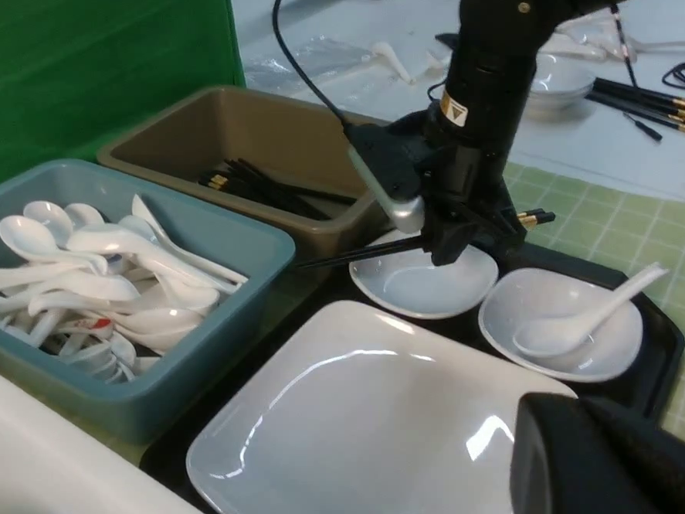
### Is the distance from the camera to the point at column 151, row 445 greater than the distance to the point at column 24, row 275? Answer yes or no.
no

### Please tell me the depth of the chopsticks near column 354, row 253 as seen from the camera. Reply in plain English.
The z-distance from the camera to the chopsticks near column 354, row 253 is 65.7 cm.

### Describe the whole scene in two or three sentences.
A black robot gripper holds dark chopsticks above a black tray set with a large white plate and two small white bowls, one with a white spoon in it. To the left are a blue-green bin full of white spoons and a brown bin holding more dark chopsticks. The tray rests on a green checked mat, with more tableware on a white surface behind it.

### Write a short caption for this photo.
Robot gripper sorting chopsticks and tableware

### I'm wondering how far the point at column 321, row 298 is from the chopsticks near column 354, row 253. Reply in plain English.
The 3D distance between the chopsticks near column 354, row 253 and the point at column 321, row 298 comes to 5.4 cm.

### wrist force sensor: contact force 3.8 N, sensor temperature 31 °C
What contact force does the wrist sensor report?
The wrist sensor reports a contact force of 3.8 N.

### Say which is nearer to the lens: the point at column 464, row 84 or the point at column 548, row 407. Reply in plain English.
Depth-wise, of the point at column 464, row 84 and the point at column 548, row 407, the nearer is the point at column 548, row 407.

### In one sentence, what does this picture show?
It shows a robot gripper holding dark chopsticks over a tray of white dishes, beside bins of spoons and chopsticks.

